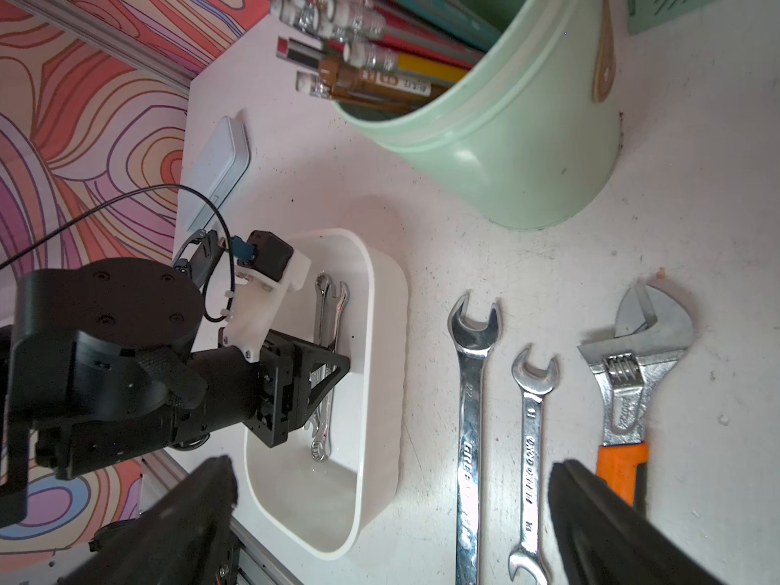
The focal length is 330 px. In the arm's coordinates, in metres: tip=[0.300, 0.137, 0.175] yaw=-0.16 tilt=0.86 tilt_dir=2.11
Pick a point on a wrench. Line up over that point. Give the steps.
Wrench: at (536, 380)
Spot straight below the gripper: (543, 405)
Offset right in the picture ≈ -0.003 m
Offset up in the picture ≈ 0.015 m
Picture right, in the arm's axes = (cos(yaw), sin(yaw)) = (cos(-0.16), sin(-0.16)) = (0.987, -0.159)
Picture up, in the arm's axes = (-sin(yaw), cos(yaw)) = (0.159, 0.987)
Move = offset right × picture right + offset up × picture up = -0.003 × (0.987, -0.159) + 0.015 × (0.159, 0.987) = (-0.001, 0.015) m
New position = tip + move = (0.300, 0.137) + (-0.001, 0.015) = (0.299, 0.152) m
Length of the move = √((-0.001)² + 0.015²) = 0.015 m
Lined up before the move (within 0.02 m)? 0.015 < 0.02, so yes
